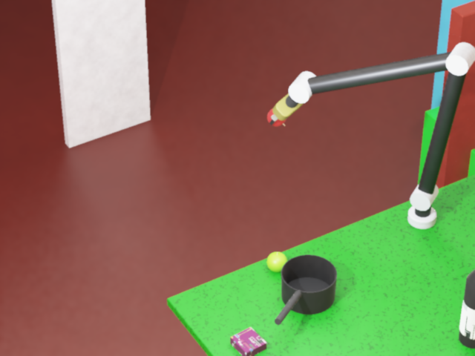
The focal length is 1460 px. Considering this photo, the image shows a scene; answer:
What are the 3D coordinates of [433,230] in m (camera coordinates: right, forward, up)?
(0.632, 4.724, -0.169)

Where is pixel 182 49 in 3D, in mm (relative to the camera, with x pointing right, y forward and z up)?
(-260, 6950, 613)

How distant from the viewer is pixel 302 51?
693.5 centimetres

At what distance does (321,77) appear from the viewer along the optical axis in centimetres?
447.8

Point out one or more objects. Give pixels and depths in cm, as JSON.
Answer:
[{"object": "box", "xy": [248, 343], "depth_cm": 429.1}]

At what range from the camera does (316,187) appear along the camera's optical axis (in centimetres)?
614.6

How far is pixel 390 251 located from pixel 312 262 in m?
0.290

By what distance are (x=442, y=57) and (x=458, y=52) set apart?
0.176 ft

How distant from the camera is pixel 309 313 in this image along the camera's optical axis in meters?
4.418

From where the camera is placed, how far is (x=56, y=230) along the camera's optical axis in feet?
19.468

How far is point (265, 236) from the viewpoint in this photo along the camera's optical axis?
5904 millimetres

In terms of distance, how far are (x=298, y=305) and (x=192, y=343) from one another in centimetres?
111.3

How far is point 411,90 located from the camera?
21.934 ft

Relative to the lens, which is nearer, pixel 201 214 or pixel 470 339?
pixel 470 339

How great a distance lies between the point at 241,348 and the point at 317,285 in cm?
37.4

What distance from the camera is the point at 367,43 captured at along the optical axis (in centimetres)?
698.8

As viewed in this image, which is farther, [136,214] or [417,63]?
[136,214]

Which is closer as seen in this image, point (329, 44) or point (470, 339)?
point (470, 339)
